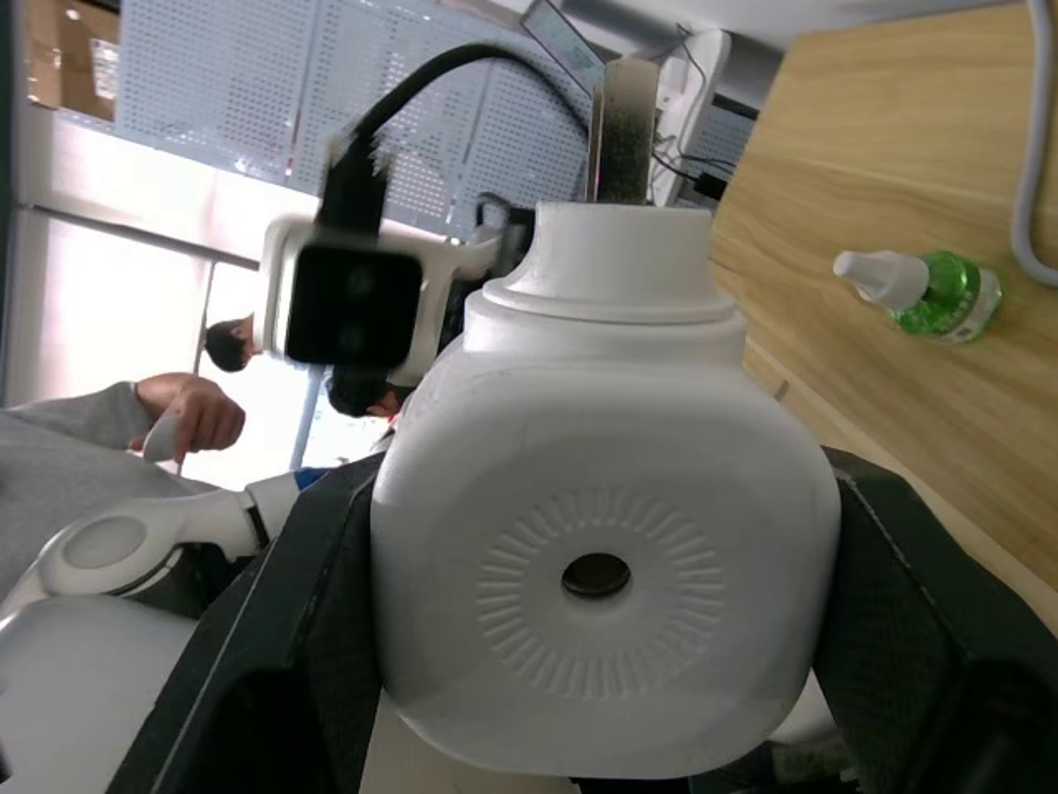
Q: Looking at the picture, what's the actual width of the green liquid bottle (metres)?
A: 0.040
Q: Let me check the distance from the green liquid bottle at pixel (x=938, y=296) to the white cap at pixel (x=890, y=280). Measure in metres.
A: 0.027
Q: Counting whichever dimension is longest, which is bigger, the white cap at pixel (x=890, y=280) or the green liquid bottle?
A: green liquid bottle
Q: Before I do anything, I need to know how wide the white cap at pixel (x=890, y=280) is. Measure in metres.
A: 0.026
